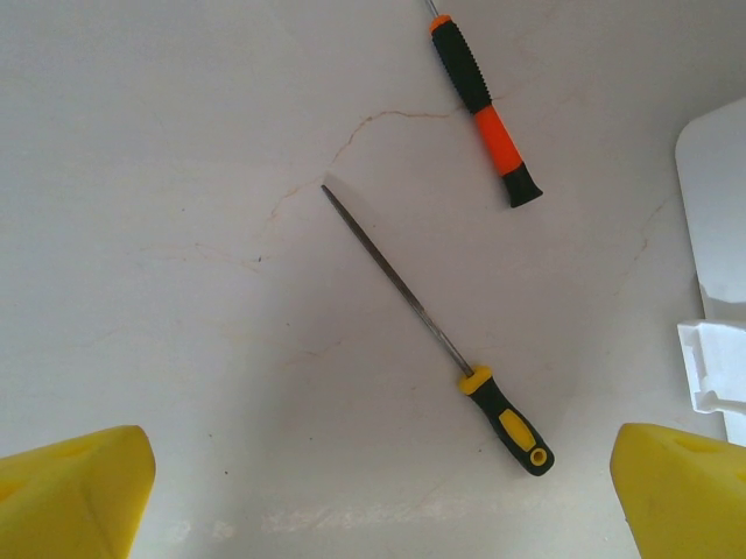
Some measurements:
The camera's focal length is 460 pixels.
How far across, left or right, is the screwdriver at x=514, y=430 from the jaws? Roughly is fine. right: 6 centimetres
Along the approach direction, how far must the gripper still advance to reach the screwdriver at x=514, y=430? Roughly is fine. 9 centimetres
